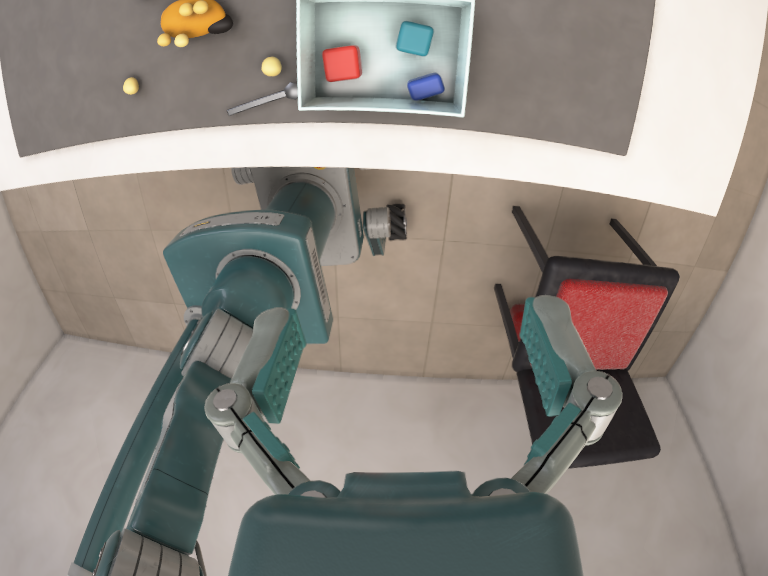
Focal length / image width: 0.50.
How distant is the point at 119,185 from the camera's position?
1.437 meters

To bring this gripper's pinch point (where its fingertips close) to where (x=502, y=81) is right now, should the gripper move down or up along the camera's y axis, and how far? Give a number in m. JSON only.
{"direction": "up", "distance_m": 0.324}

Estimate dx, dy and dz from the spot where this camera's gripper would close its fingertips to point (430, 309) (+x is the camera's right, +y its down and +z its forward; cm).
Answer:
(20.7, 8.9, 165.0)

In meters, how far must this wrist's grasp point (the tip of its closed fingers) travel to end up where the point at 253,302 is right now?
0.507

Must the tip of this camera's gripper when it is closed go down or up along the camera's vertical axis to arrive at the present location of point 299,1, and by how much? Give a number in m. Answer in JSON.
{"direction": "up", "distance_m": 0.365}

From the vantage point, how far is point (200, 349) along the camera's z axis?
475mm

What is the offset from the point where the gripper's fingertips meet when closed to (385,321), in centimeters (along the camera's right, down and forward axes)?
(-0.1, 15.0, 170.8)

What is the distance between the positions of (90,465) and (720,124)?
8.609 ft

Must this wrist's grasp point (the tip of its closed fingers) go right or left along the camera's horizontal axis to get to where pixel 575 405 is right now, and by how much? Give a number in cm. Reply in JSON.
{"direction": "right", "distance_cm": 3.6}

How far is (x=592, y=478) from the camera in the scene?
1521mm

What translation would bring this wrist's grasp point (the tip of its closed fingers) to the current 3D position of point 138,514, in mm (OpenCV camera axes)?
(-230, 194, 135)

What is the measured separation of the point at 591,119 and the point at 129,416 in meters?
2.288

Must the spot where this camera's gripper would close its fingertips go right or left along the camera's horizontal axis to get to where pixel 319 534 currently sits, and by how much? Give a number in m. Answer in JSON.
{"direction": "left", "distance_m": 0.018}

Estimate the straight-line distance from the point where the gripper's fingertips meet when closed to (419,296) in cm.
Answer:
161.5

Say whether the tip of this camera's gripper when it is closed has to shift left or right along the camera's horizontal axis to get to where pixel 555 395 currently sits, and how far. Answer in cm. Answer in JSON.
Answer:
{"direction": "right", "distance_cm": 3.4}

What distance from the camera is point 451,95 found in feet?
1.708

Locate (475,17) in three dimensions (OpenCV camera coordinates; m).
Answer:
(0.133, -0.393, 0.453)

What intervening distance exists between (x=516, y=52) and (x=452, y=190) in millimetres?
939

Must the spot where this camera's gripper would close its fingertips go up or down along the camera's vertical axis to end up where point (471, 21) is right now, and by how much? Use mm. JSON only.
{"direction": "up", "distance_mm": 336}

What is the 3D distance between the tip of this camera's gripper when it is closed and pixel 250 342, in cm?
4.9
